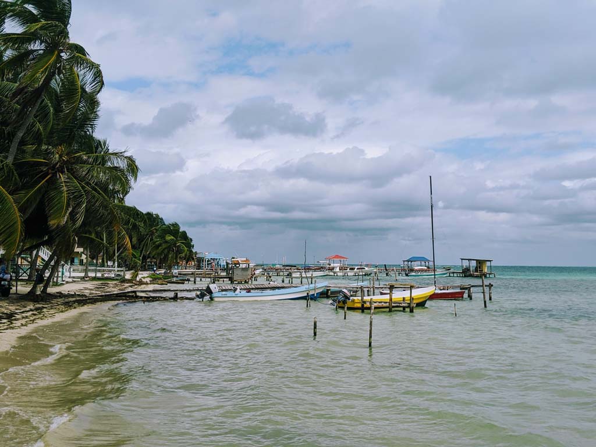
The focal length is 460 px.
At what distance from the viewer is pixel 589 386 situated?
12758 mm

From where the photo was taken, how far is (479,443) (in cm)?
877

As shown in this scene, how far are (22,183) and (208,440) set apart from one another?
53.9ft

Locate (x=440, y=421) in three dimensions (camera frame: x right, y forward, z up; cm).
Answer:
(307, 991, -427)

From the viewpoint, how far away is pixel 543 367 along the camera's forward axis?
15055 mm

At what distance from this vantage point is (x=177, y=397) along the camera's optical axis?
11.0 metres

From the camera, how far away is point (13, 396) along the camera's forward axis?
9758 mm

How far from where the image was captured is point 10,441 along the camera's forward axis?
292 inches

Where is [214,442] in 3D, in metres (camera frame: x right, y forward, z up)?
(-1.53, 8.44, -4.01)

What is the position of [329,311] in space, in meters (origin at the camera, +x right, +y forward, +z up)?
(2.23, 32.34, -6.20)

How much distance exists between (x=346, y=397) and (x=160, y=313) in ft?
63.9

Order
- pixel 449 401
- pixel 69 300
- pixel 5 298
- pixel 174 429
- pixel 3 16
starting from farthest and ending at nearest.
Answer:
pixel 69 300
pixel 5 298
pixel 3 16
pixel 449 401
pixel 174 429

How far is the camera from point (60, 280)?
41.6m

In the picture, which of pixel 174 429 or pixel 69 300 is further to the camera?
pixel 69 300

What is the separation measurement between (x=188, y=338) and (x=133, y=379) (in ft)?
24.0

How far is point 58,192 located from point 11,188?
5.60 feet

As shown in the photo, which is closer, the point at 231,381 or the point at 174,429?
the point at 174,429

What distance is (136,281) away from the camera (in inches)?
2115

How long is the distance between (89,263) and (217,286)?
46.3m

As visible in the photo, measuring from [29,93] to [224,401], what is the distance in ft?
47.3

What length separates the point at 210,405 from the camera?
1055 centimetres

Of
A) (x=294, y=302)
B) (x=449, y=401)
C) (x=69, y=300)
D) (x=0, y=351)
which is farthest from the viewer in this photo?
(x=294, y=302)

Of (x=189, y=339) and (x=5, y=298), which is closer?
(x=189, y=339)
